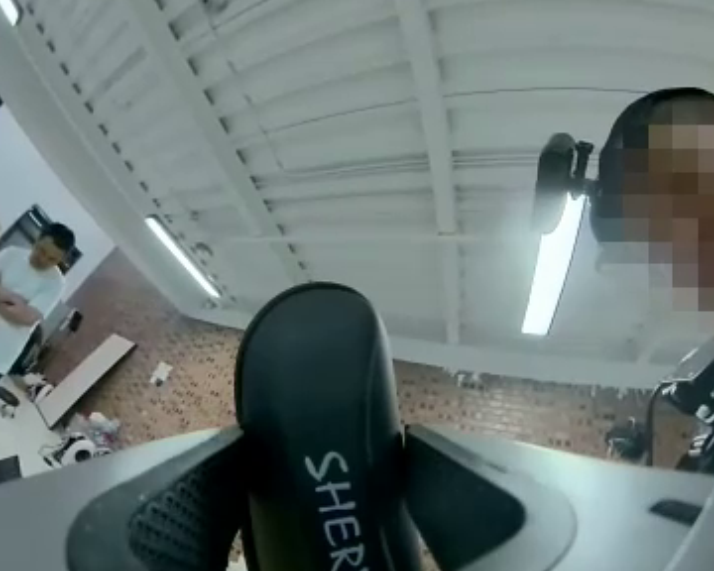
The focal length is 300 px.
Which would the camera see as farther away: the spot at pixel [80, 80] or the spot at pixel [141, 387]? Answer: The spot at pixel [141, 387].
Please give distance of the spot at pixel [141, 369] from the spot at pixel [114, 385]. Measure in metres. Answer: 0.54 m.
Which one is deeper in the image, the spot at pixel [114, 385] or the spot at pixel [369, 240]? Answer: The spot at pixel [114, 385].
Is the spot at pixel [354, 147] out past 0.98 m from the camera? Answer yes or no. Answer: Yes.
